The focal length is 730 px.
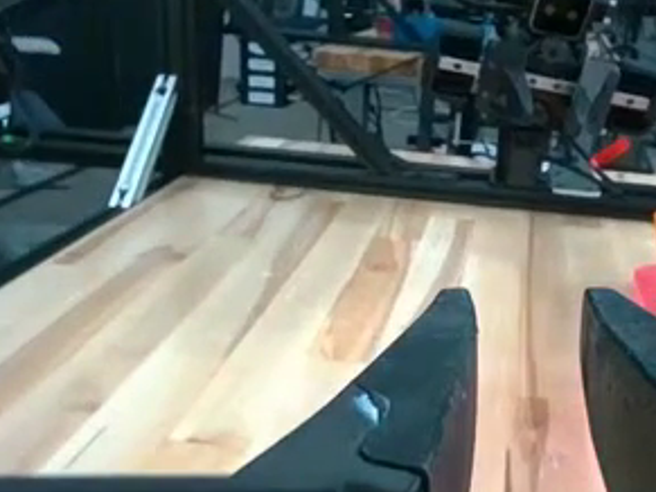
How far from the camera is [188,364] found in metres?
0.470

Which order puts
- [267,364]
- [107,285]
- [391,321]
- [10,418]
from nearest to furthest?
1. [10,418]
2. [267,364]
3. [391,321]
4. [107,285]

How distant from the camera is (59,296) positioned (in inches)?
21.88

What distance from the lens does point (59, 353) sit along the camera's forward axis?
484 mm

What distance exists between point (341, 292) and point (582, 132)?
22.1cm

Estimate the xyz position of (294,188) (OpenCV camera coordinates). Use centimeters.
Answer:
(-3.2, -6.2, 79.9)

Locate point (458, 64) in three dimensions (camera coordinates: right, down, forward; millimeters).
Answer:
(103, -143, 563)

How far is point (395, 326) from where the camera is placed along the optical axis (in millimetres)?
511

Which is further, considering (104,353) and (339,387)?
(104,353)

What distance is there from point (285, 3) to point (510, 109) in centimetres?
180.0

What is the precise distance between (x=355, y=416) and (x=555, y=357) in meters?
0.429

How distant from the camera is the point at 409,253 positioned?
63.2cm

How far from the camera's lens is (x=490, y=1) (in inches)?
22.99

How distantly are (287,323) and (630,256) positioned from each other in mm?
319

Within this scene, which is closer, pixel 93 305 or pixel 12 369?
pixel 12 369

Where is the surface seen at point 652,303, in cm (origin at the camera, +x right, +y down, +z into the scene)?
(20.6, 3.8, 44.1)

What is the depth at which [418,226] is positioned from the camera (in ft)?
2.270

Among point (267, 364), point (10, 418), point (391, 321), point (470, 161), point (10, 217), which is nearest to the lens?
point (10, 418)

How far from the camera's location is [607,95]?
527 mm

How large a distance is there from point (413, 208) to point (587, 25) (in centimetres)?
26.9

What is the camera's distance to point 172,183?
0.801 m

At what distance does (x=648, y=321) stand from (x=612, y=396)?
11mm
